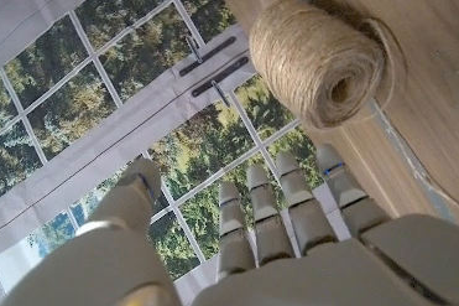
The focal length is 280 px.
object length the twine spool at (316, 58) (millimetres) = 115
